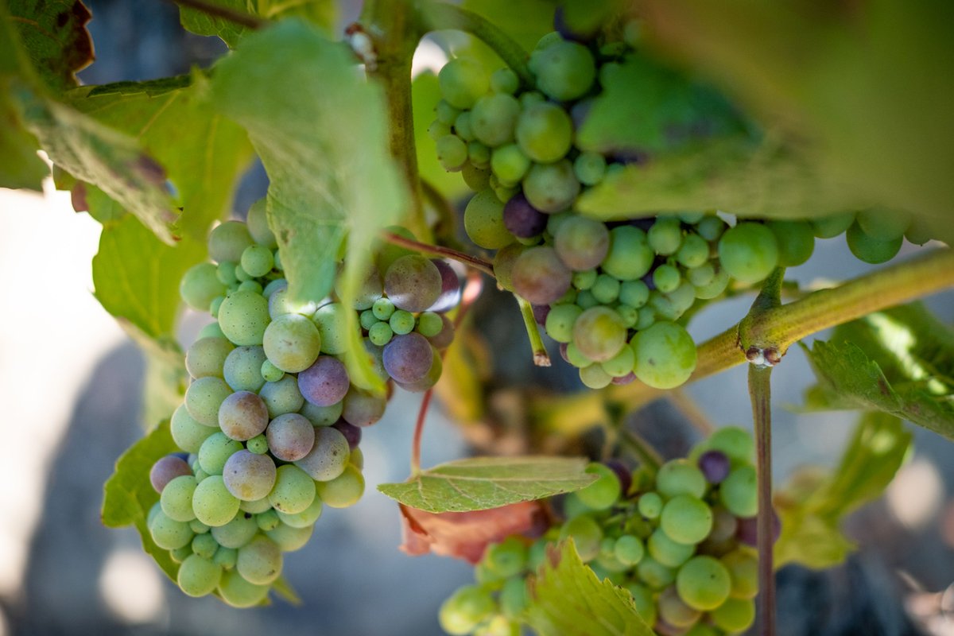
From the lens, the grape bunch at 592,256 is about 20 cm away.
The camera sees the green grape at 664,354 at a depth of 21 cm.
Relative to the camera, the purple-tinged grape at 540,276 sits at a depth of 20 cm.
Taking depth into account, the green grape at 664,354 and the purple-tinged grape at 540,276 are 3 cm apart.
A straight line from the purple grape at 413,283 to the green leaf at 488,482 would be 5 cm long.
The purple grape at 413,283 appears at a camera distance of 22 cm.
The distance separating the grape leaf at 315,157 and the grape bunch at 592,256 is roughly 6 cm.
